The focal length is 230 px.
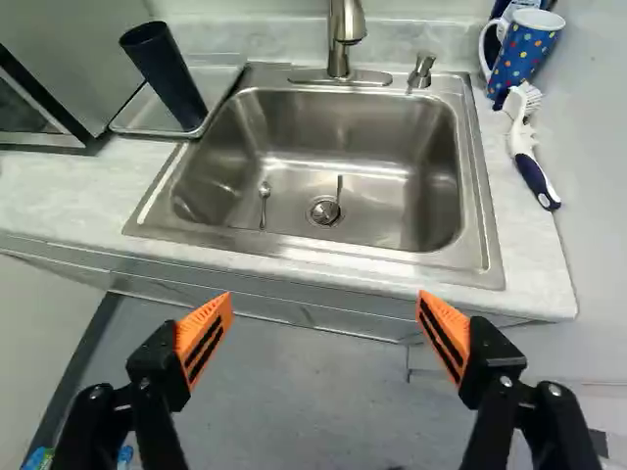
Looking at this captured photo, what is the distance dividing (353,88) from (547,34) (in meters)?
0.361

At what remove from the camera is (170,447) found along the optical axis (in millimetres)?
82

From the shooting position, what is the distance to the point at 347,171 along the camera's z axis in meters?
0.714

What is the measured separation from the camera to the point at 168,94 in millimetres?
458

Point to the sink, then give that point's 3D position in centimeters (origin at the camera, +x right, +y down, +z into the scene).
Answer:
(470, 186), at (26.2, -10.4, 41.2)

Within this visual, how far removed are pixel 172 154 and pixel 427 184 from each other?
584 mm

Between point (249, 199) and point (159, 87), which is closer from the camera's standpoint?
point (159, 87)

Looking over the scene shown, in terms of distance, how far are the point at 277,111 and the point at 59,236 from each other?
546 millimetres

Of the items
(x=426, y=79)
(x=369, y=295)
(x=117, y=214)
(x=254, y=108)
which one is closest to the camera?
(x=369, y=295)

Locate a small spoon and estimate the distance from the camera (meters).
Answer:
(265, 195), 0.692 meters

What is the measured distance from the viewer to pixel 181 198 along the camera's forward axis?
46.5 centimetres

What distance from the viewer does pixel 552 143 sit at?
0.387 meters

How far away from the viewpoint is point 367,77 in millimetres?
566

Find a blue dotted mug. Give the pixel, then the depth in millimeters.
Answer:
[529, 47], 401 millimeters

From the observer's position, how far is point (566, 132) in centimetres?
35.3

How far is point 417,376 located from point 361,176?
89.0 cm

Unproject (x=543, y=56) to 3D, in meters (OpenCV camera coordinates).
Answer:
(0.408, -0.349, 0.412)

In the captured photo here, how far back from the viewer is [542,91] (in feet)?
1.420

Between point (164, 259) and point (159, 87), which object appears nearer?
point (164, 259)

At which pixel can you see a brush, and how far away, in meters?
(529, 156), 0.402 meters

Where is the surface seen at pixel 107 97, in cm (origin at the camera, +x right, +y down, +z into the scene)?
(-47.3, -32.6, 50.1)

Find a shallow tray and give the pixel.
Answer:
(211, 81)

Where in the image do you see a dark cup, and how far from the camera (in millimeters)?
(164, 73), 425 millimeters
